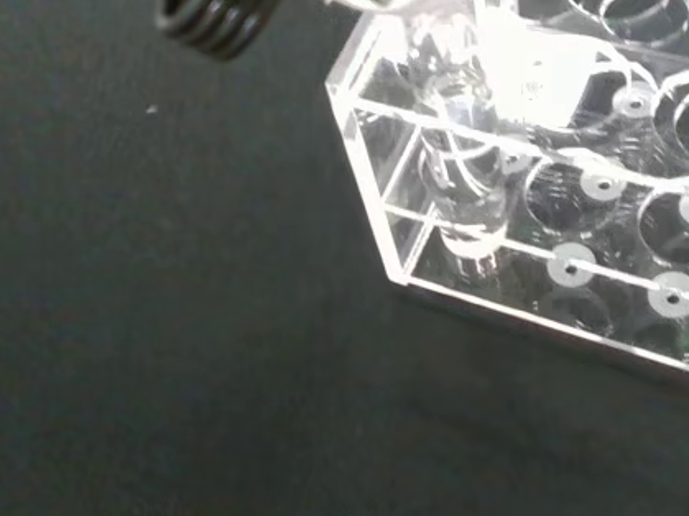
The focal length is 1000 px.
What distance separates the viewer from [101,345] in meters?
0.25

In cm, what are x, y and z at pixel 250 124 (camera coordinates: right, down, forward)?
(-2.5, -3.6, 27.4)

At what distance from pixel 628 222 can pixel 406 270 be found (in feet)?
0.18

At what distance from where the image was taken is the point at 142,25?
0.30 m

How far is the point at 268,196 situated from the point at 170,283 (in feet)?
0.11

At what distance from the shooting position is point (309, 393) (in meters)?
0.23

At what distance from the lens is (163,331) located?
24.8cm

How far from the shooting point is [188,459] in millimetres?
230

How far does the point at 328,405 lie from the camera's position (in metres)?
0.23

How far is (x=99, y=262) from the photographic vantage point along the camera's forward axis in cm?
26.1

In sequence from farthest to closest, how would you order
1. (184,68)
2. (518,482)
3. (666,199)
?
(184,68) > (666,199) > (518,482)

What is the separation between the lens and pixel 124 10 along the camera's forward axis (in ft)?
1.00

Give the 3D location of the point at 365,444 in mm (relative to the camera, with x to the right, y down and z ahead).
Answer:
(5, 42, 224)

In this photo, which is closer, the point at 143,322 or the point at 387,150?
the point at 387,150

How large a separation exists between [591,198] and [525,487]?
0.07 m

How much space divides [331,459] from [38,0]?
17.6 centimetres

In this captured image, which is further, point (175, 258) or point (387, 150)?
point (175, 258)

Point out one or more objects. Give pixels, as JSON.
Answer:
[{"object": "clear test tube", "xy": [467, 173]}]
